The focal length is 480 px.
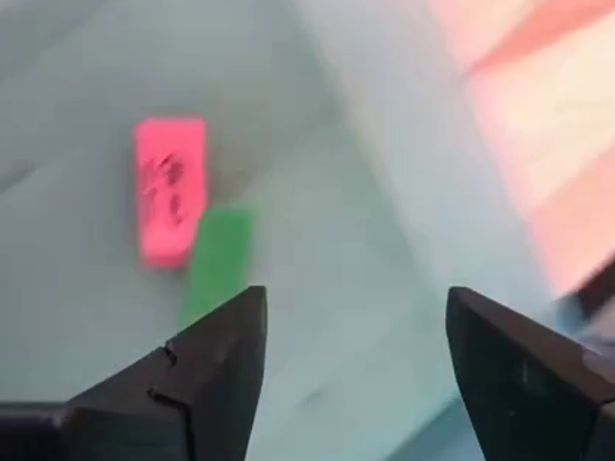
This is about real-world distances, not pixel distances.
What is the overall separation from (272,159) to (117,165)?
5.6 cm

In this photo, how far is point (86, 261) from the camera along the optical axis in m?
0.177

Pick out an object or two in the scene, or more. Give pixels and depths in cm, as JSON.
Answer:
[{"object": "pink eraser", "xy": [170, 189], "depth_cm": 16.9}]

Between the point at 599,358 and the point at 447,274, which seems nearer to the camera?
the point at 599,358

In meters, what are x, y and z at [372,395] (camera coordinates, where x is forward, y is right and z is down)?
(0.218, 0.030, 0.076)

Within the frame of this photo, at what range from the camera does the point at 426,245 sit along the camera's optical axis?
0.716 feet

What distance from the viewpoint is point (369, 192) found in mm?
201

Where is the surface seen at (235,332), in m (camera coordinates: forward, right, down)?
(0.080, -0.012, 0.017)

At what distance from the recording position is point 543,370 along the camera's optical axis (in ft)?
0.226

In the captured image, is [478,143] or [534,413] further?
[478,143]

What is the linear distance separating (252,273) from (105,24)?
0.103 metres

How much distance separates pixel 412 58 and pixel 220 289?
12.3 cm

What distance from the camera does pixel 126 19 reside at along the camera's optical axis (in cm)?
16.5

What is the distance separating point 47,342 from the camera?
179 millimetres

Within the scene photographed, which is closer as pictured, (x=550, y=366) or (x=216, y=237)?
(x=550, y=366)

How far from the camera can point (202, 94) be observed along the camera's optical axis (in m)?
0.176

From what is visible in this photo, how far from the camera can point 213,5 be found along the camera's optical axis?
0.560 ft

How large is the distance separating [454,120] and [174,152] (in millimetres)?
122
